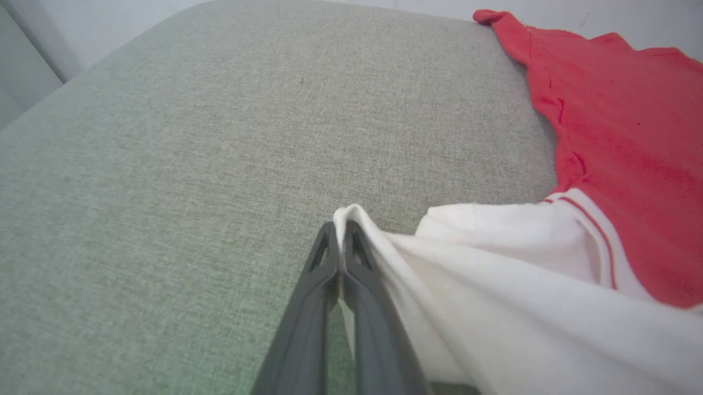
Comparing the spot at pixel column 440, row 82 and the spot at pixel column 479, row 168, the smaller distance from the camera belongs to the spot at pixel column 479, row 168.
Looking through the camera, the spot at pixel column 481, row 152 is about 14.8cm away.
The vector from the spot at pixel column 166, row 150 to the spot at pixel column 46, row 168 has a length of 6.5cm.
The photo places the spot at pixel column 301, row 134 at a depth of 15.7cm.
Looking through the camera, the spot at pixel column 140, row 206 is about 12.4cm away.
